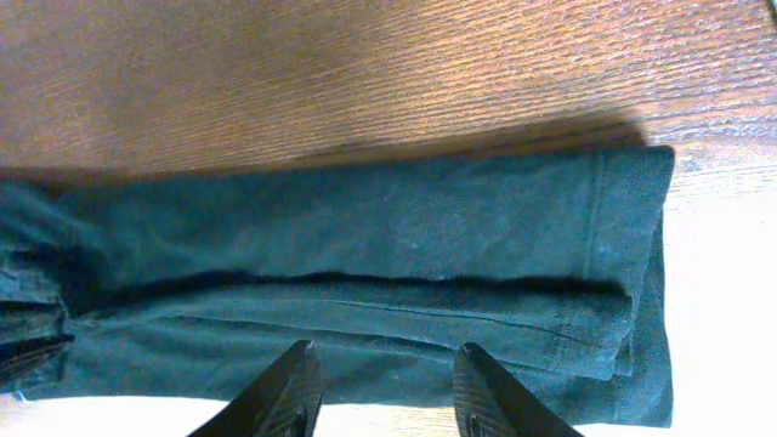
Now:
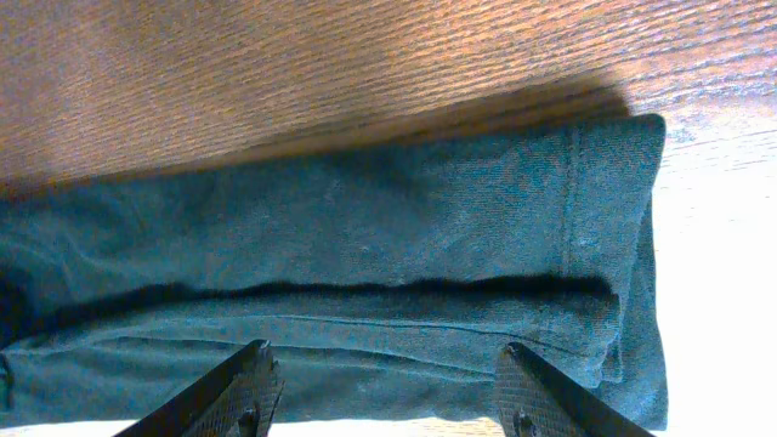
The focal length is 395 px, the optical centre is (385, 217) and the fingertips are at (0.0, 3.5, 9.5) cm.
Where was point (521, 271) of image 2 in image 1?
[548, 271]
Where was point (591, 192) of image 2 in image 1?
[612, 206]
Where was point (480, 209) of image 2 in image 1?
[516, 215]
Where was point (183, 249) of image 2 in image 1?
[251, 238]
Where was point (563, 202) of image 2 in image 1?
[588, 213]
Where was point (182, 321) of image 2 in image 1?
[241, 302]
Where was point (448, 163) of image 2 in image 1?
[493, 175]
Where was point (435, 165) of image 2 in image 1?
[482, 176]
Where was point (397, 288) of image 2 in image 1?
[438, 282]
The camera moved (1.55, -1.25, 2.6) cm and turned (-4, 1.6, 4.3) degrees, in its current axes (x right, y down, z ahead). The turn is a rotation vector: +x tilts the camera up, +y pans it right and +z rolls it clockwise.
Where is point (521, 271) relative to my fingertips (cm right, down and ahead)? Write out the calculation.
Match in image 1: (548, 271)
Lens distortion: small
With the camera's turn undone = (548, 271) rotated by (4, -1.6, -4.3) degrees = (537, 231)
Disparity in y = 231 − 271 = -40 px
Pixels from centre = 231 − 217 = 14 px
Depth = (focal length × move down − pixels from centre × move ahead) ÷ disparity = (395 × (-1.25) − 14 × 2.6) ÷ (-40) = (-493.75 − 36.4) ÷ (-40) = -530.15 ÷ (-40) = 13.3 cm
Right of the camera = (x − centre x) × depth ÷ focal length = (521 − 385) × 13.3 ÷ 395 = 4.6 cm
Down from the camera = (y − centre y) × depth ÷ focal length = (271 − 217) × 13.3 ÷ 395 = 1.8 cm
Offset = (right, down, depth) − fingertips = (4.6, 1.8, 13.3) − (0.0, 3.5, 9.5) = (4.6, -1.7, 3.8) cm
Between the fingers? no
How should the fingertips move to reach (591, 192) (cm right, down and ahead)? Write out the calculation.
Match in image 1: (612, 206)
Lens distortion: small
With the camera's turn undone = (612, 206) rotated by (4, -1.6, -4.3) degrees = (596, 162)
Disparity in y = 162 − 192 = -30 px
Pixels from centre = 162 − 217 = -55 px
Depth = (focal length × move down − pixels from centre × move ahead) ÷ disparity = (395 × (-1.25) − (-55) × 2.6) ÷ (-30) = (-493.75 − (-143)) ÷ (-30) = -350.75 ÷ (-30) = 11.7 cm
Right of the camera = (x − centre x) × depth ÷ focal length = (591 − 385) × 11.7 ÷ 395 = 6.1 cm
Down from the camera = (y − centre y) × depth ÷ focal length = (192 − 217) × 11.7 ÷ 395 = -0.7 cm
Offset = (right, down, depth) − fingertips = (6.1, -0.7, 11.7) − (0.0, 3.5, 9.5) = (6.1, -4.2, 2.2) cm
Between the fingers? no
